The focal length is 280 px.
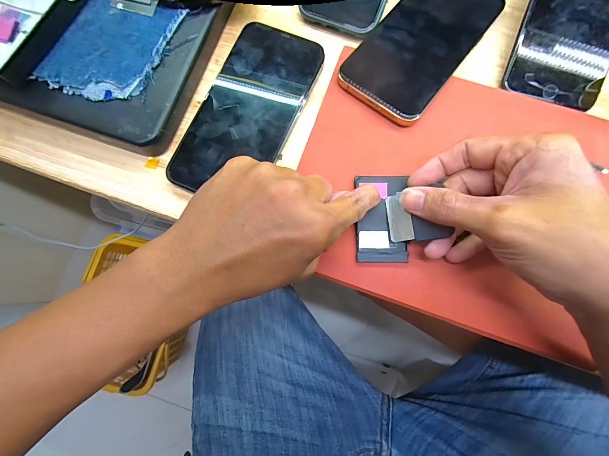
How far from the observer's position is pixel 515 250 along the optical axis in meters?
0.152

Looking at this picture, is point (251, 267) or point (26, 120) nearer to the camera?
point (251, 267)

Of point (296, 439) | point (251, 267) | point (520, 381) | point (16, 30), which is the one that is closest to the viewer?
point (251, 267)

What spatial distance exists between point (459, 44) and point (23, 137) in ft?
1.223

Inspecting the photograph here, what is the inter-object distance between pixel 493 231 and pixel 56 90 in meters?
0.322

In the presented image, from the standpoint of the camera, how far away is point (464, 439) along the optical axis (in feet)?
1.166

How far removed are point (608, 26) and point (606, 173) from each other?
116mm

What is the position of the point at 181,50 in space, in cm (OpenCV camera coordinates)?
(-10.0, -14.5, 23.2)

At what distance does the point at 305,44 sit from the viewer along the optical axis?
0.785ft

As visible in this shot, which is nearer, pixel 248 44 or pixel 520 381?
pixel 248 44

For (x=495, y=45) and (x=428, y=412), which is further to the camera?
(x=428, y=412)

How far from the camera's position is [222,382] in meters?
0.387

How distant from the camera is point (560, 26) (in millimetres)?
227

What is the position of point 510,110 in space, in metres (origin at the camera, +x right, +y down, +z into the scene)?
(0.171, -0.097, 0.237)

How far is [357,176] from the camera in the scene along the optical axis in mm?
224

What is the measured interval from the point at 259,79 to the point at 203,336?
0.374m

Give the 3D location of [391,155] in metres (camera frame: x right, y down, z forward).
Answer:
(0.069, -0.058, 0.228)

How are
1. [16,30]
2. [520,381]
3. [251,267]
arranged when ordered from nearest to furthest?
[251,267] < [16,30] < [520,381]

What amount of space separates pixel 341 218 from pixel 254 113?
131mm

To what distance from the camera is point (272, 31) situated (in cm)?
24.4

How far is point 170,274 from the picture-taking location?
0.501ft

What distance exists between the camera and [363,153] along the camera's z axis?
229 mm

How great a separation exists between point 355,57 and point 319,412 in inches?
15.93
